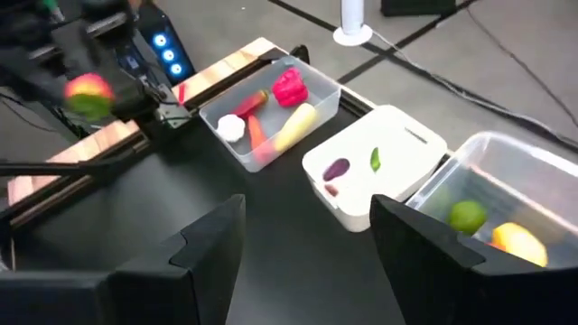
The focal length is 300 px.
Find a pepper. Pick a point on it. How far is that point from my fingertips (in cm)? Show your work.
Where the fingertips would meet: at (316, 212), depth ≈ 10.9 cm
Pepper: at (290, 90), depth ≈ 63.8 cm
Forward = object depth - fingertip depth = 63.8 - 10.9 = 52.9 cm
Right of the fingertips ≈ -0.5 cm
Down from the fingertips ≈ -17.3 cm
Total distance = √(forward² + right² + down²) = √(52.9² + (-0.5)² + (-17.3)²) = 55.7 cm
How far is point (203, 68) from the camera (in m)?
2.509
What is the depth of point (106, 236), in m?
0.571
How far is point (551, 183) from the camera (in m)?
0.340
